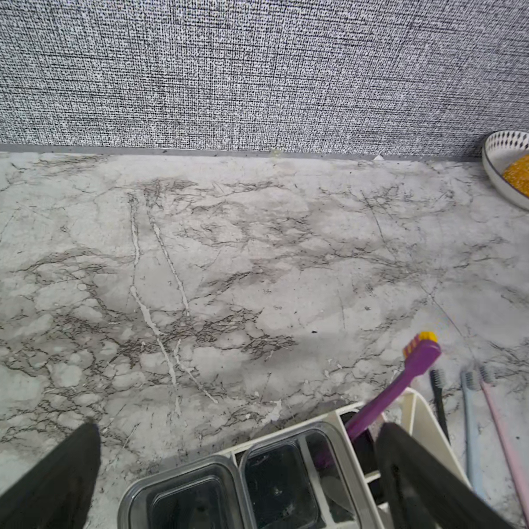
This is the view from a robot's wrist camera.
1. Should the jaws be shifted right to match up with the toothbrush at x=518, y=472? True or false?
true
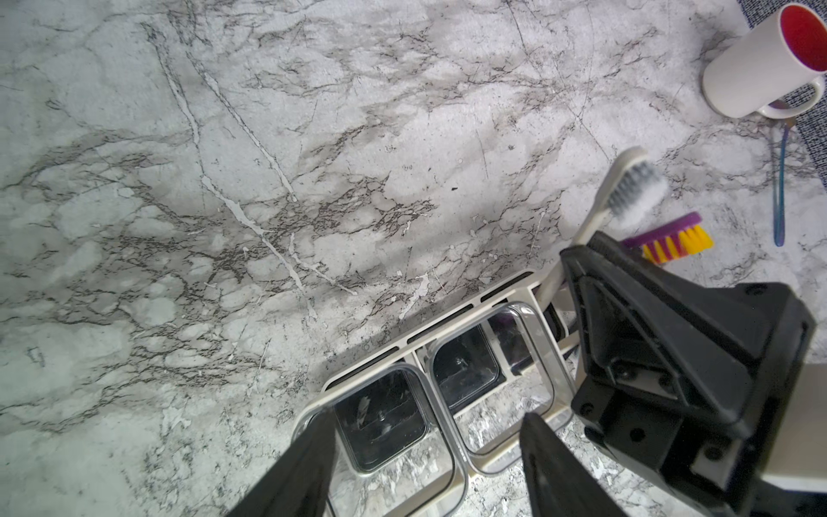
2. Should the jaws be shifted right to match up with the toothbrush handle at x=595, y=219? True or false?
true
